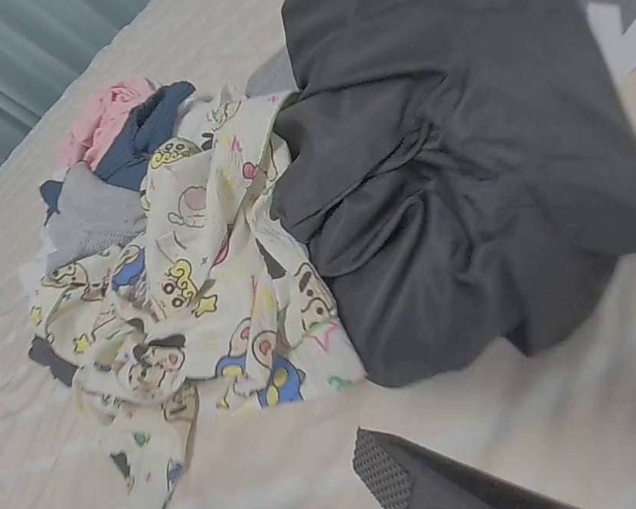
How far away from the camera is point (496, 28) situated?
0.653 ft

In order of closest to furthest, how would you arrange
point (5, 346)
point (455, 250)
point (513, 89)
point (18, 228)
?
point (513, 89) < point (455, 250) < point (5, 346) < point (18, 228)

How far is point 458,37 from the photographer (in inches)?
7.86

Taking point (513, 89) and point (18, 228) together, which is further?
point (18, 228)

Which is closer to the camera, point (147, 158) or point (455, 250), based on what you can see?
point (455, 250)

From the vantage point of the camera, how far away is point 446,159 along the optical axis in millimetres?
220

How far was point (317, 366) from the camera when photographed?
248 mm

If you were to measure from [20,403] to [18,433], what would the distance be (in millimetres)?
44

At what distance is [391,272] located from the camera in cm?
24.6

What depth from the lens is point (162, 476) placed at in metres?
0.284

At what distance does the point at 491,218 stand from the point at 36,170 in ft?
3.030

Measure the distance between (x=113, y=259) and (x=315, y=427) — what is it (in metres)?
0.248

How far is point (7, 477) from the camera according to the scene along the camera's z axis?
1.193 ft

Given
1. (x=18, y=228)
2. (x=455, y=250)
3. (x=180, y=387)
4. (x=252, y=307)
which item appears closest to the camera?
(x=455, y=250)

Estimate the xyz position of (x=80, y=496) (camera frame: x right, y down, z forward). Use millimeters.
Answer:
(-213, 248, 312)

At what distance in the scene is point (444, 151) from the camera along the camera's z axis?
0.215 meters

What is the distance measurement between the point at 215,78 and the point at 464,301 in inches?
17.53

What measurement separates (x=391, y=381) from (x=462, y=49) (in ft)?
0.610

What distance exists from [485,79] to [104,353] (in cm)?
33.2

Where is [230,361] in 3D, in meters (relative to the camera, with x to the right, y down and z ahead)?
(-0.055, 0.071, 0.258)

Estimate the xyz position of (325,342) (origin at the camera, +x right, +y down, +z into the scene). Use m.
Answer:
(0.006, 0.051, 0.240)

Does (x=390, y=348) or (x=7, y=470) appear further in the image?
(x=7, y=470)

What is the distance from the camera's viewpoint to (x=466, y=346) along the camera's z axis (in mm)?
225
